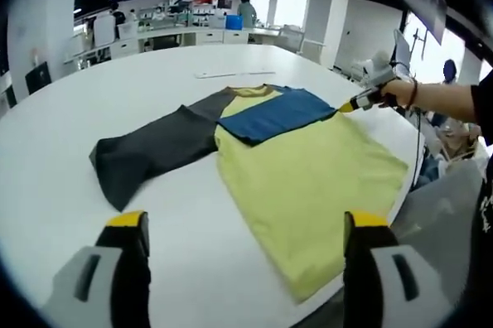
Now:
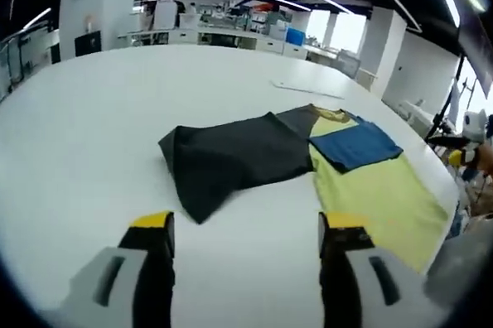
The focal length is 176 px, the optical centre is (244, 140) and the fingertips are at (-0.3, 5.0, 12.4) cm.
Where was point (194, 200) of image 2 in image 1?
[114, 196]
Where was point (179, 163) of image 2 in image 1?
[100, 170]
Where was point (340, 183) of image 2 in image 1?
[247, 156]
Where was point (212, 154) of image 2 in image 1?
[124, 155]
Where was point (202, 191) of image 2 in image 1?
[118, 187]
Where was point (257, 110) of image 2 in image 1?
[174, 105]
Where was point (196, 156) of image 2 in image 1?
[113, 160]
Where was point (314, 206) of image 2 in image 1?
[215, 182]
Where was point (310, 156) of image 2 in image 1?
[214, 137]
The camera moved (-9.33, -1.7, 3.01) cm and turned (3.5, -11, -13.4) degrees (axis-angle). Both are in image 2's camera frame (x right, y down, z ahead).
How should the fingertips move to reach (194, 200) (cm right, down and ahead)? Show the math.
Match in image 1: (114, 196)
Lens distortion: too large to triangulate
Depth ≈ 16.8 cm
Right of the camera ≈ -5.2 cm
Down from the camera ≈ 6.1 cm
From the fingertips = (right, down, depth) - fingertips = (-5.2, 6.1, 16.8) - (-0.3, 5.0, 12.4) = (-4.9, 1.1, 4.4) cm
Between the fingers? no
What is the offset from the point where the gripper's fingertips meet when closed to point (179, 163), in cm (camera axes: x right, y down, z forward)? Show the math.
Match in image 1: (100, 170)
Lens distortion: too large to triangulate
Depth ≈ 18.3 cm
Right of the camera ≈ -7.2 cm
Down from the camera ≈ 2.5 cm
From the fingertips = (right, down, depth) - fingertips = (-7.2, 2.5, 18.3) - (-0.3, 5.0, 12.4) = (-6.9, -2.5, 5.9) cm
Between the fingers? no
